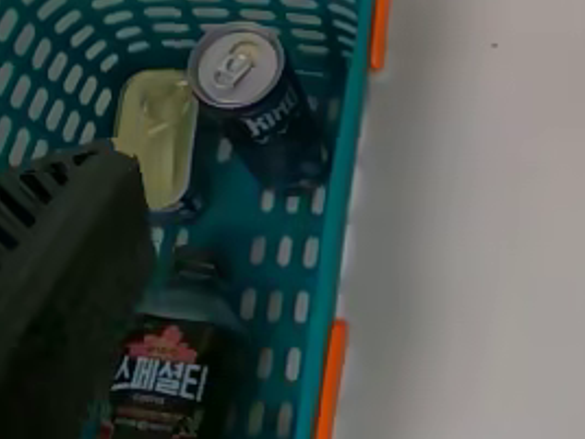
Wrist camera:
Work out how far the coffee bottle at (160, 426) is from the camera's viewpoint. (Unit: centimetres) 52.2 centimetres
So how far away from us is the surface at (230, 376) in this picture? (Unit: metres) 0.558 metres
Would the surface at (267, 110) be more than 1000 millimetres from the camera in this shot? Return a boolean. False
